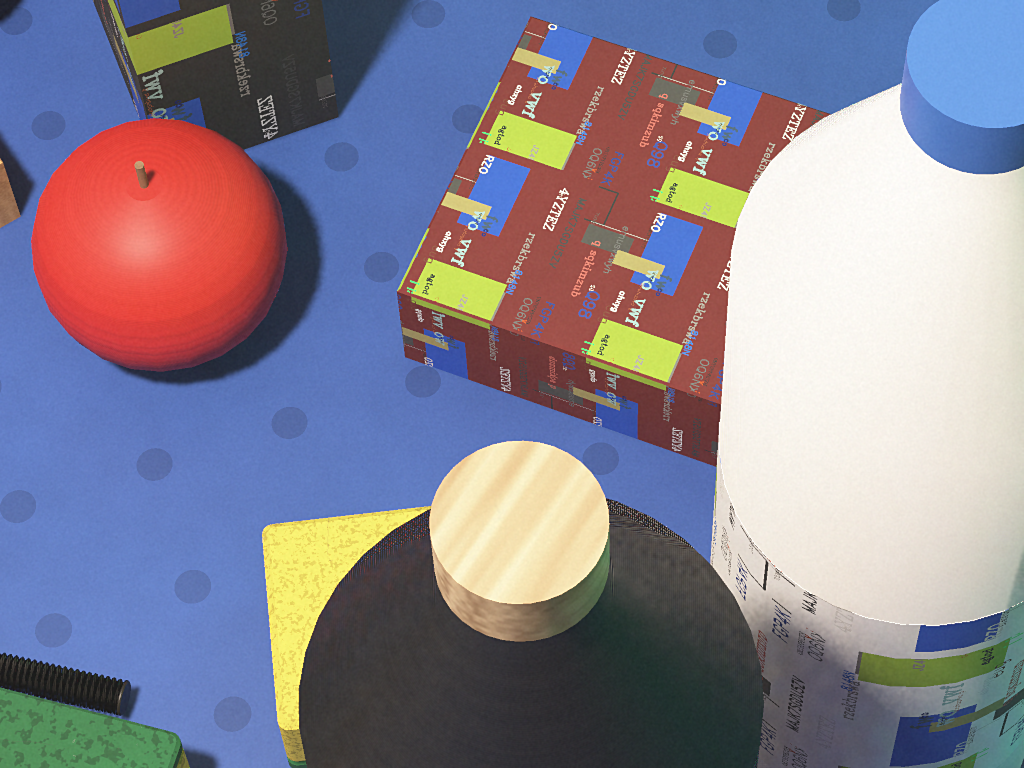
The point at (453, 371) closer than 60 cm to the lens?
No
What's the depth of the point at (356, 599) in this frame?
58.1 cm
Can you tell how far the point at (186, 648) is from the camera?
85.0 cm
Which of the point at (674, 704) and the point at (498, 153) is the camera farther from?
The point at (498, 153)
